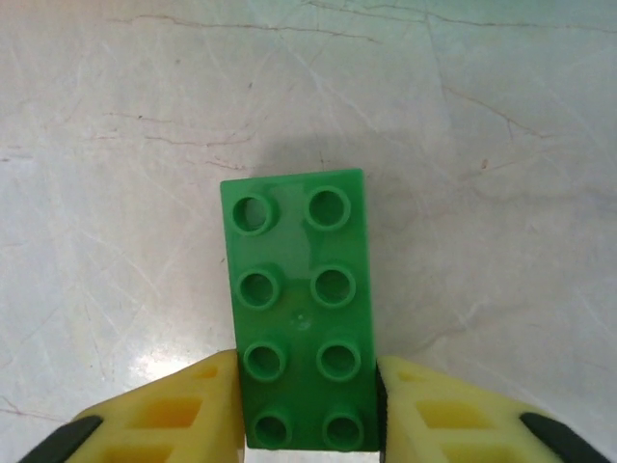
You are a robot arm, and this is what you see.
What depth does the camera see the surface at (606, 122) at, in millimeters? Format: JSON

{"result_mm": 88}

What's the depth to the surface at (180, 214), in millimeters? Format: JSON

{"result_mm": 106}

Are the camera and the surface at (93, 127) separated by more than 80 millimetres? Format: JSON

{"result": true}

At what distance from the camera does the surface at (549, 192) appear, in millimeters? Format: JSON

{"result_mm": 91}

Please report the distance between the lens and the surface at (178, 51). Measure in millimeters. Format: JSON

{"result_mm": 101}

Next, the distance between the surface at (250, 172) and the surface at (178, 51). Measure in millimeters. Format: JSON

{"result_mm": 38}

